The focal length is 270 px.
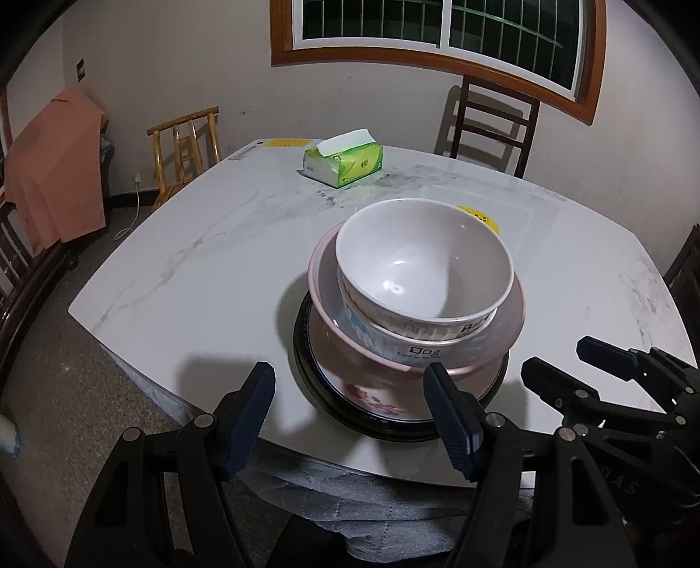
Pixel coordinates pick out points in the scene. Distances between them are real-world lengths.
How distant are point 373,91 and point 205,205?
3.136 feet

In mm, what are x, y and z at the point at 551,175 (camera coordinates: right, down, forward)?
(1002, -602, 948)

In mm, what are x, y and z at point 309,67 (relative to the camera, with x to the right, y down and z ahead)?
(-174, -1030, 867)

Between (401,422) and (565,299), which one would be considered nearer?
(401,422)

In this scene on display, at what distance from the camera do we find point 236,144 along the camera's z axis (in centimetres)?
120.9

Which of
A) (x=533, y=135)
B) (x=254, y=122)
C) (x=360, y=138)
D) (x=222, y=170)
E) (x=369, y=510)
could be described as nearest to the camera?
(x=369, y=510)

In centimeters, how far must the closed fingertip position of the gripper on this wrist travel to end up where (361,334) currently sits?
3.3

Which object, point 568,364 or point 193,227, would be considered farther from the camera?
point 193,227

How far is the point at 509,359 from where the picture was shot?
23.7 cm

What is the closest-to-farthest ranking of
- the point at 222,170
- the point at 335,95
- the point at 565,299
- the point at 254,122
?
the point at 565,299 < the point at 222,170 < the point at 335,95 < the point at 254,122

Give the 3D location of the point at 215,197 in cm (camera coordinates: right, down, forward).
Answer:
(-25.5, -19.2, 44.8)

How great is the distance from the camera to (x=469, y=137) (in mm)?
982

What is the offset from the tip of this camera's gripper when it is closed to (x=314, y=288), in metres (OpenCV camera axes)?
(-0.020, -0.040, 0.028)

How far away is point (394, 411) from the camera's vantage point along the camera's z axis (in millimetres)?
177

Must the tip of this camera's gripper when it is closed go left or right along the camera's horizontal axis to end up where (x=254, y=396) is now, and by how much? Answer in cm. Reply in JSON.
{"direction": "left", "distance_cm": 3.4}

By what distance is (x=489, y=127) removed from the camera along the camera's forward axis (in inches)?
35.86

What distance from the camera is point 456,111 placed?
2.962ft

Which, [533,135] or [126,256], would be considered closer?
[126,256]

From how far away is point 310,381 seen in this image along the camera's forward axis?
0.20m

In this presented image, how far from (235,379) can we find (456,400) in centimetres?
20.3

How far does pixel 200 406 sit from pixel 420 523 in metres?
0.22

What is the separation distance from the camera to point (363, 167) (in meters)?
0.46

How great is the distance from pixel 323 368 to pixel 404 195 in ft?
1.18

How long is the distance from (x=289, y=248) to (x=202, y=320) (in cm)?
14.5

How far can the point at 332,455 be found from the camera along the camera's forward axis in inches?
7.21

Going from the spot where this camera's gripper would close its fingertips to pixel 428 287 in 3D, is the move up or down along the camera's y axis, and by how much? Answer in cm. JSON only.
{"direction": "up", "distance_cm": 4.3}

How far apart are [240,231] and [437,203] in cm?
29.2
